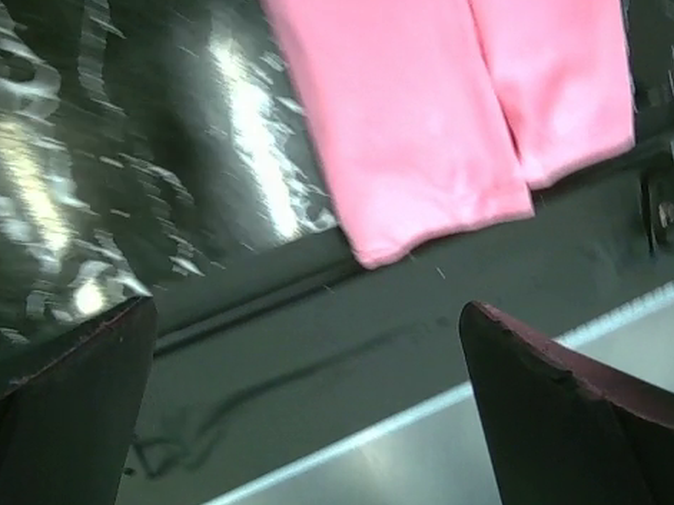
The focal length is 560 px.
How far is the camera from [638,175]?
430mm

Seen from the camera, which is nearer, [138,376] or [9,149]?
[138,376]

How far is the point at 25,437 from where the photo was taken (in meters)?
0.08

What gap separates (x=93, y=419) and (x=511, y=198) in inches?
13.10

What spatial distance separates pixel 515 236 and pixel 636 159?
115 millimetres

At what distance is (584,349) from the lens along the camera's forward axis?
1.537 ft

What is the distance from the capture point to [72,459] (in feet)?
0.32

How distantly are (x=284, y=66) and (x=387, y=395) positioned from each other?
24.1cm

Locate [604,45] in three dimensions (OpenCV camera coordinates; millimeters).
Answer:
(183, -142, 383)

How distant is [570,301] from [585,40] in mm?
192

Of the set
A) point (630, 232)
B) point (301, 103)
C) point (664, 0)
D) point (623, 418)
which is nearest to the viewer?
point (623, 418)

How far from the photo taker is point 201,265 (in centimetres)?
34.2

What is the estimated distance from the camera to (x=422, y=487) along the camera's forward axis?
45.9cm

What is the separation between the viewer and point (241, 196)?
337 mm

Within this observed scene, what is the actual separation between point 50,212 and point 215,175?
0.09 meters

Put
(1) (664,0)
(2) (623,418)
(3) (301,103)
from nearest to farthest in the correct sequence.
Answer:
(2) (623,418), (3) (301,103), (1) (664,0)

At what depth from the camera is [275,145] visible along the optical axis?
335 mm

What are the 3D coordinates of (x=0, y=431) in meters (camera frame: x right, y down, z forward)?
(-0.046, 0.025, 0.075)

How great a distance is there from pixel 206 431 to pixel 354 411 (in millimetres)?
105

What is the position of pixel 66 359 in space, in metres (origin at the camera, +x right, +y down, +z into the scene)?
(-0.048, 0.019, 0.096)

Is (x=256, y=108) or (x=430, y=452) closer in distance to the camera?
(x=256, y=108)

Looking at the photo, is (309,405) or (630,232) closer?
(309,405)

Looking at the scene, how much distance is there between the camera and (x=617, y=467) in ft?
0.26
